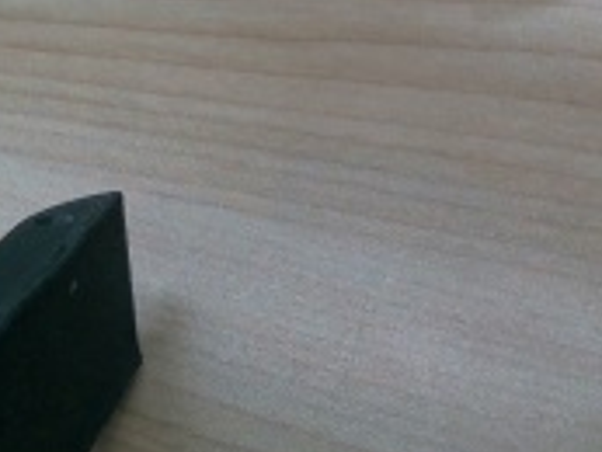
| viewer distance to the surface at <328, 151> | 0.117 meters |
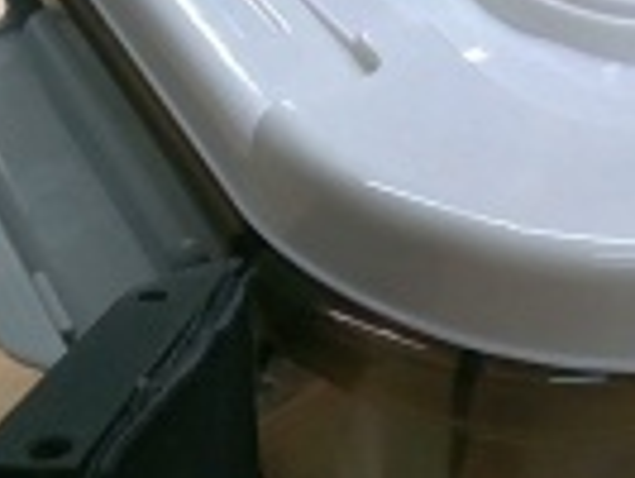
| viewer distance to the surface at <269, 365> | 0.107 meters |
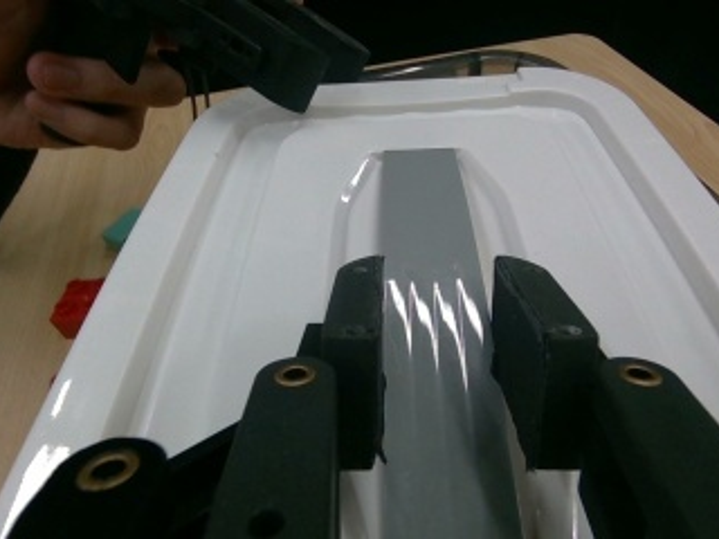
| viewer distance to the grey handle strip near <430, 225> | 0.130 meters |
